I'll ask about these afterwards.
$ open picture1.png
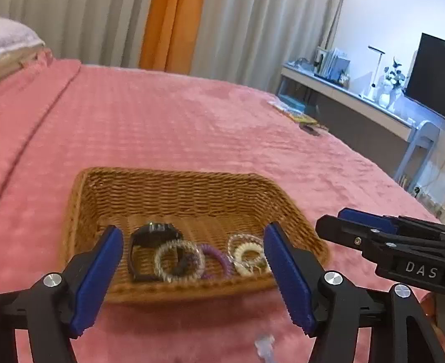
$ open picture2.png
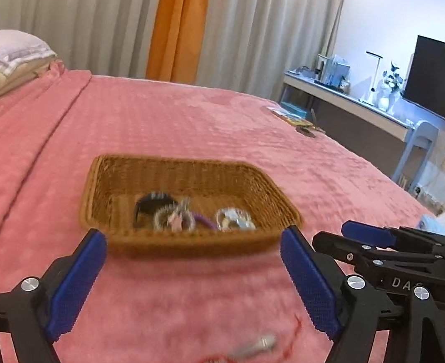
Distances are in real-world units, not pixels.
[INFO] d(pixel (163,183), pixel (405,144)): 152.5 centimeters
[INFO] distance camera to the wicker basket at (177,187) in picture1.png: 34.8 centimeters
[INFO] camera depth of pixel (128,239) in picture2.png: 24.2 centimeters
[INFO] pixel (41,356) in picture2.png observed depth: 4.1 centimeters
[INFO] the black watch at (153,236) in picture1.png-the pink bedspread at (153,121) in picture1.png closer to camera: the black watch
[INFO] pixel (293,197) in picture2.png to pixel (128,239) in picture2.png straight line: 36.9 centimeters
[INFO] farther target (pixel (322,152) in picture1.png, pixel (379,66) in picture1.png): pixel (379,66) in picture1.png
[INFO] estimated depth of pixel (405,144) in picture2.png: 127.8 centimeters
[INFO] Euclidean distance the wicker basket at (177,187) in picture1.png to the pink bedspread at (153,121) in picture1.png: 35.9 centimeters
